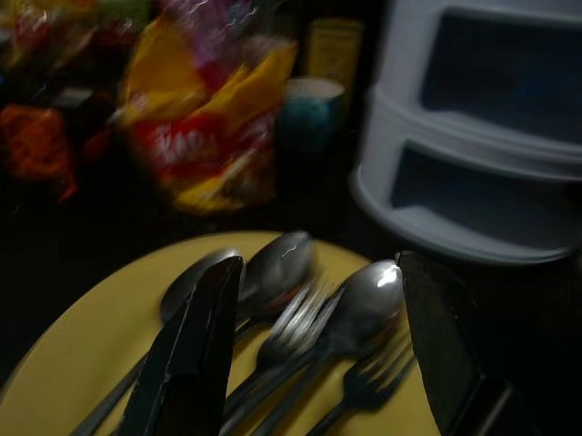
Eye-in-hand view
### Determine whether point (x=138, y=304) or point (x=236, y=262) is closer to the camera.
point (x=236, y=262)

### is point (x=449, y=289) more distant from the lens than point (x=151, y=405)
Yes.

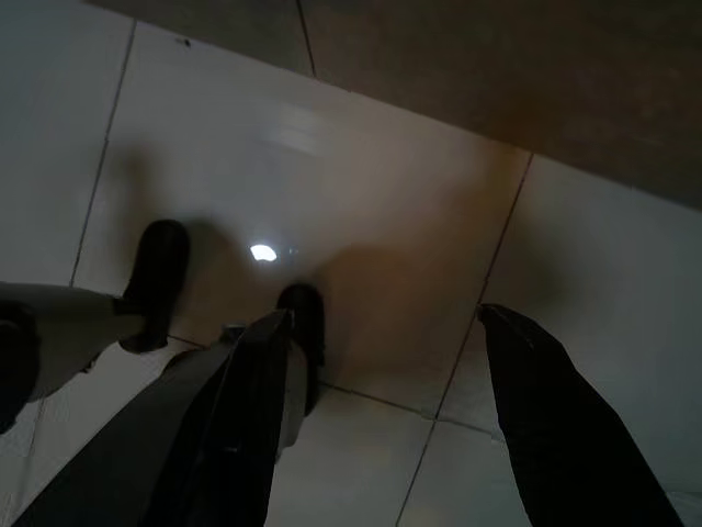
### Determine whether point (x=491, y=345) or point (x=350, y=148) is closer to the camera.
point (x=491, y=345)

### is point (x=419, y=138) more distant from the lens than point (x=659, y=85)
Yes.

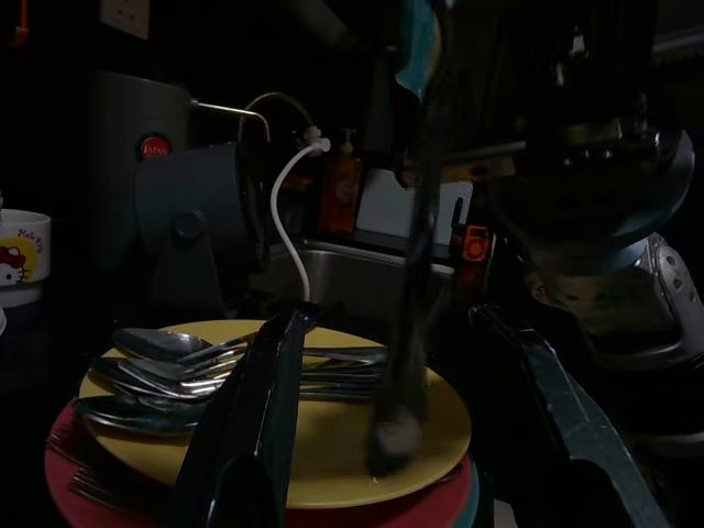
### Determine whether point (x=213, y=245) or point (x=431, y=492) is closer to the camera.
point (x=431, y=492)

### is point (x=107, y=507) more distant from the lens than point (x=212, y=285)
No.

